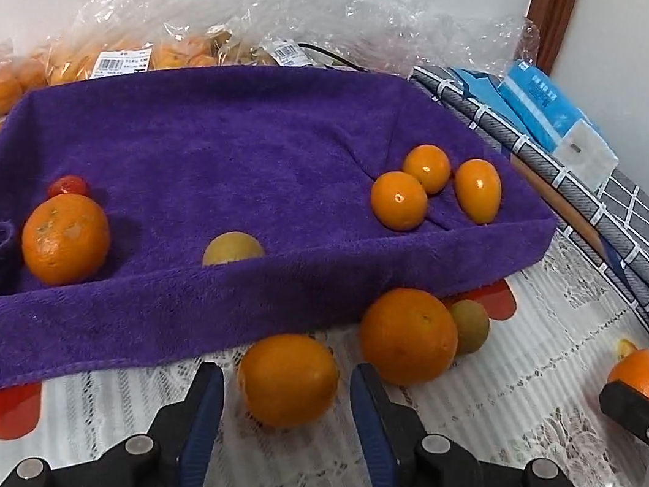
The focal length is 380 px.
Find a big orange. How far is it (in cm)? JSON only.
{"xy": [287, 373], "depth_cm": 11.7}
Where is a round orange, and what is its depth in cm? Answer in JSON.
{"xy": [407, 334], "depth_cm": 13.2}
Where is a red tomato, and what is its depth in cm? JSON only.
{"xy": [59, 184], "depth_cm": 16.2}
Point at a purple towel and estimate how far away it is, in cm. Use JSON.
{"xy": [277, 154], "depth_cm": 23.7}
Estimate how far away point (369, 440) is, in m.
0.09
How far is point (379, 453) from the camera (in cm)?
8.2
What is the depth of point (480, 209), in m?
0.21
